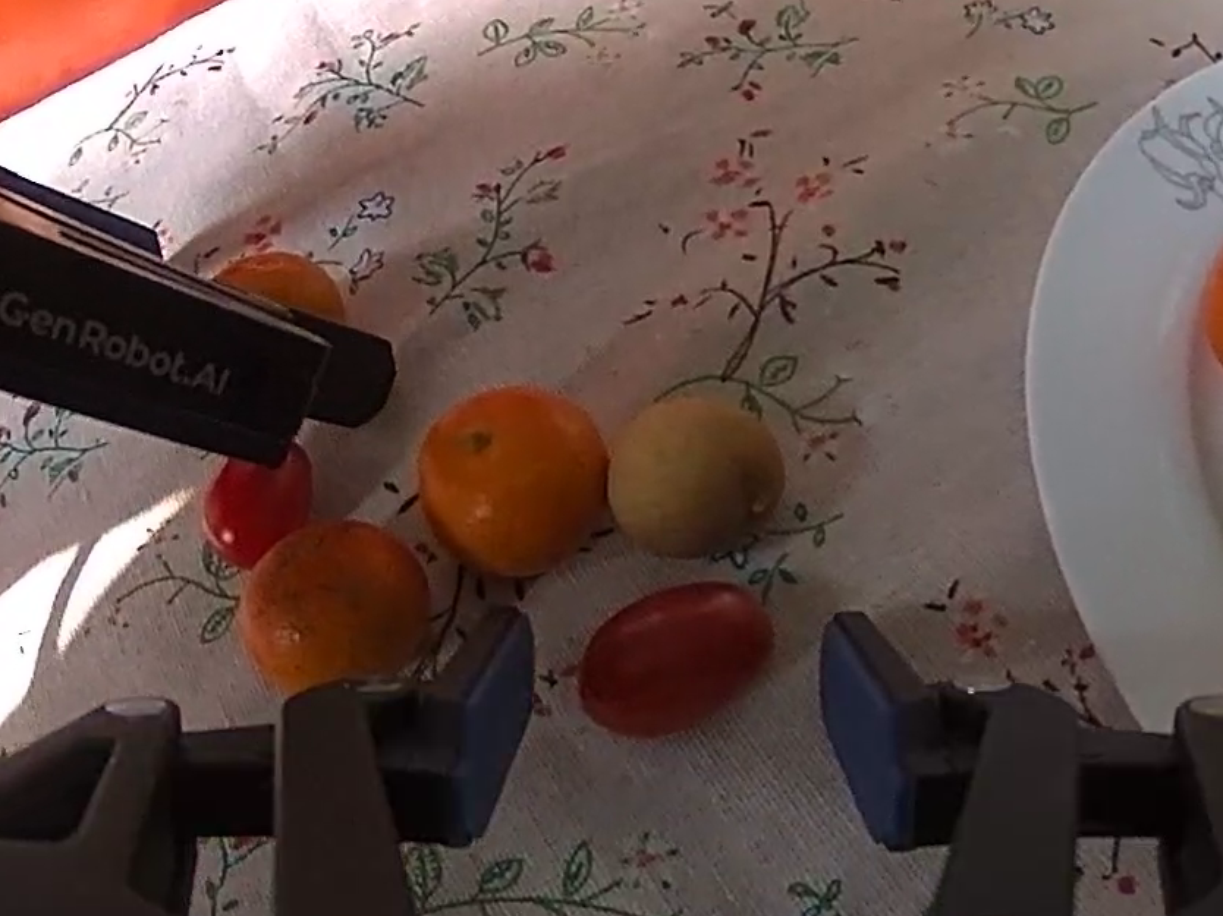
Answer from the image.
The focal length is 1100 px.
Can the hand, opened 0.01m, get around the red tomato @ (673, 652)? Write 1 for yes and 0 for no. 0
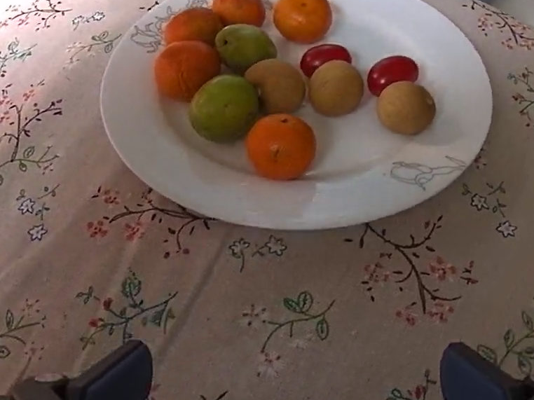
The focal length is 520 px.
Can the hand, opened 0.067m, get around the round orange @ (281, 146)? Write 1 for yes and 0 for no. 1
